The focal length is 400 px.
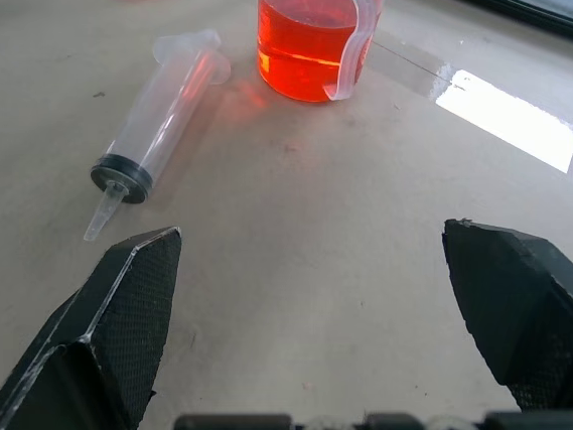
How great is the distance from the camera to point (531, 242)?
0.076m

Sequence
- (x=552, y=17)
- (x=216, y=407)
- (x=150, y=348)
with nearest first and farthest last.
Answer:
1. (x=150, y=348)
2. (x=216, y=407)
3. (x=552, y=17)

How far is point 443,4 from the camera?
400 millimetres

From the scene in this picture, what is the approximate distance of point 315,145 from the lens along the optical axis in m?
0.282

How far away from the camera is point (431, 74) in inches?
13.43

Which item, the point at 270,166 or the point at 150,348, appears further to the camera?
the point at 270,166

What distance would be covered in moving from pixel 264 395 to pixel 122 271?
0.147 meters

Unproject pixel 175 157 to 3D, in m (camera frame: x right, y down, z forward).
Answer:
(-0.072, -0.037, 0.255)

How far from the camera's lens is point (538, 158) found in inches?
11.98

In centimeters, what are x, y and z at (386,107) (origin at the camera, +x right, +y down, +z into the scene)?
(7.7, -8.3, 31.2)

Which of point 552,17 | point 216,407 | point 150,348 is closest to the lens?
point 150,348

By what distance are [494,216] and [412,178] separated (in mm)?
59

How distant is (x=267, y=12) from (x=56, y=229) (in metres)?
0.184

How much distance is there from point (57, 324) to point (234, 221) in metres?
0.180

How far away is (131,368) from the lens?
6.8cm

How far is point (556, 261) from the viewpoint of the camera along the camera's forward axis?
7.0 cm

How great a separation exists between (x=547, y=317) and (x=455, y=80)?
32.1 centimetres

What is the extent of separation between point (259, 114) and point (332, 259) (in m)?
0.123

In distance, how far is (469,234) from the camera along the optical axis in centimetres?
9.1

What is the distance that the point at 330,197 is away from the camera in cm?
25.9

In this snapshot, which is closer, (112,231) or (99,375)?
(99,375)

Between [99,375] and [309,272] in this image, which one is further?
[309,272]

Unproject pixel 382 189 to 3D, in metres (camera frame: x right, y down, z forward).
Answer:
(0.063, -0.017, 0.268)
